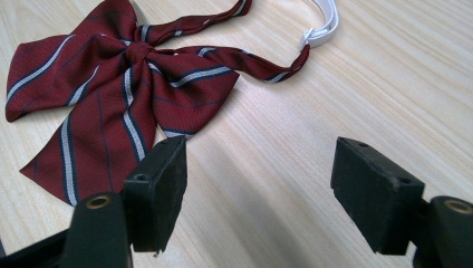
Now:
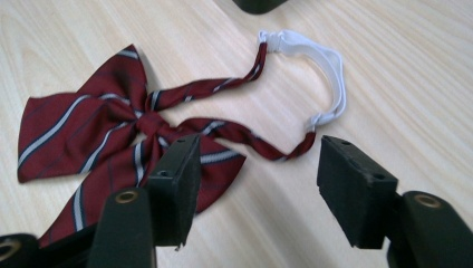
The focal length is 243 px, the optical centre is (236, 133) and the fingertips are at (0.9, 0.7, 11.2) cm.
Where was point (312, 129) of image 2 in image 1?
[306, 43]
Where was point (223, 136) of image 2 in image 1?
[215, 62]
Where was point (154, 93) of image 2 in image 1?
[143, 27]
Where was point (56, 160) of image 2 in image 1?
[45, 92]
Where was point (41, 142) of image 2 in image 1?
[30, 78]
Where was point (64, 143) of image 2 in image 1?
[53, 78]
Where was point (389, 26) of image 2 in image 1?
out of view
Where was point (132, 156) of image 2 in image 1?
[121, 84]
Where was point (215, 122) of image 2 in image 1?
[206, 48]
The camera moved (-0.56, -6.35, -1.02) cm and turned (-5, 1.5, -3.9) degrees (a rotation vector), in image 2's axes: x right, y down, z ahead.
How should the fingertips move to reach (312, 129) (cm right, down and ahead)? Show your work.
In image 1: (306, 43)
Lens distortion: small
Without the rotation = (306, 43) rotated by (5, -1.5, 3.9) degrees = (308, 24)
Parallax in y = 24 − 129 = -105 px
Pixels from centre = 24 − 133 = -109 px
Depth = (focal length × move down − pixels from centre × move ahead) / parallax = (243 × (-6.35) − (-109) × (-1.02)) / (-105) = (-1543.05 − 111.18) / (-105) = -1654.23 / (-105) = 15.8 cm
Right of the camera = (x − centre x) × depth / focal length = (312 − 236) × 15.8 / 243 = 4.9 cm
Down from the camera = (y − centre y) × depth / focal length = (129 − 133) × 15.8 / 243 = -0.3 cm
From the fingertips = (right, down, depth) − fingertips = (4.9, -0.3, 15.8) − (0.9, 0.7, 11.2) = (4.0, -1.0, 4.6) cm
Would the fingertips close on that exact spot? no
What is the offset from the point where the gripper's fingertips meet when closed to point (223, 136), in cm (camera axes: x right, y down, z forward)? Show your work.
In image 1: (215, 62)
Lens distortion: small
Without the rotation = (215, 62) rotated by (5, -1.5, 3.9) degrees = (214, 37)
Parallax in y = 37 − 136 = -99 px
Pixels from centre = 37 − 133 = -96 px
Depth = (focal length × move down − pixels from centre × move ahead) / parallax = (243 × (-6.35) − (-96) × (-1.02)) / (-99) = (-1543.05 − 97.92) / (-99) = -1640.97 / (-99) = 16.6 cm
Right of the camera = (x − centre x) × depth / focal length = (223 − 236) × 16.6 / 243 = -0.9 cm
Down from the camera = (y − centre y) × depth / focal length = (136 − 133) × 16.6 / 243 = 0.2 cm
From the fingertips = (right, down, depth) − fingertips = (-0.9, 0.2, 16.6) − (0.9, 0.7, 11.2) = (-1.8, -0.5, 5.4) cm
Would the fingertips close on that exact spot? no
